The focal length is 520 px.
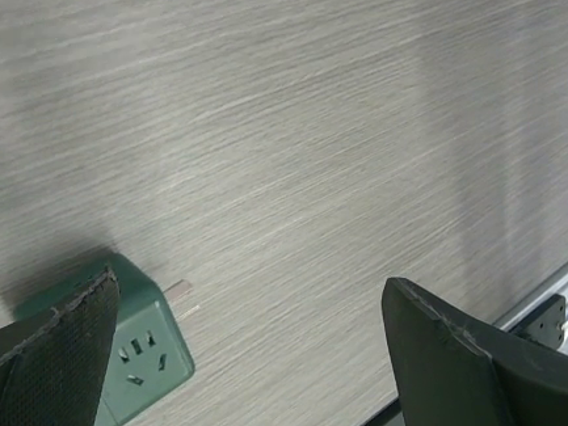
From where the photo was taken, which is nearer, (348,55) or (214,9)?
(214,9)

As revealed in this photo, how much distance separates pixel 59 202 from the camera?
24.0cm

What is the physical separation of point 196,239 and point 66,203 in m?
0.07

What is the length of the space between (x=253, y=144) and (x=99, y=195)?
9.3cm

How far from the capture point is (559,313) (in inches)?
22.50

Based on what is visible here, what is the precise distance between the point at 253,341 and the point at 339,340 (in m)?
0.08

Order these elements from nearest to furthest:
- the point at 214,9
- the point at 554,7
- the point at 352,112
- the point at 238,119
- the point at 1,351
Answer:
1. the point at 1,351
2. the point at 214,9
3. the point at 238,119
4. the point at 352,112
5. the point at 554,7

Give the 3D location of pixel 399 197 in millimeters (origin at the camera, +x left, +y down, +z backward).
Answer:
(-85, -12, -385)

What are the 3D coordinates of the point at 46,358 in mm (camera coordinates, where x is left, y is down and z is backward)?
(44, 27, -94)

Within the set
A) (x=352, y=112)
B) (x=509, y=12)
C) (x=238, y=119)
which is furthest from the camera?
(x=509, y=12)

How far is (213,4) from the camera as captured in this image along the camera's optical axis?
26.4cm

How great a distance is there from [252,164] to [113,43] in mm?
101

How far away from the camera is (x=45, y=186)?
0.768ft

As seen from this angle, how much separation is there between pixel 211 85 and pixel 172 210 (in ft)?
0.23

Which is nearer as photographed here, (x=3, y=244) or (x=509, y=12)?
(x=3, y=244)

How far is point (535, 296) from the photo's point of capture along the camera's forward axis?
1.810ft

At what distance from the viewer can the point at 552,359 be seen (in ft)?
0.28

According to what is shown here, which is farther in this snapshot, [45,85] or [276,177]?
[276,177]

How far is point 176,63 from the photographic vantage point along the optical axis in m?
0.26

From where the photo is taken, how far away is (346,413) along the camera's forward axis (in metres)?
0.41

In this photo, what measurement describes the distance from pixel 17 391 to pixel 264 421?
0.30 meters

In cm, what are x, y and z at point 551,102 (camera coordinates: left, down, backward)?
(-24.8, -10.2, -48.4)

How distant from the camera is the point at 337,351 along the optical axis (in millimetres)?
384
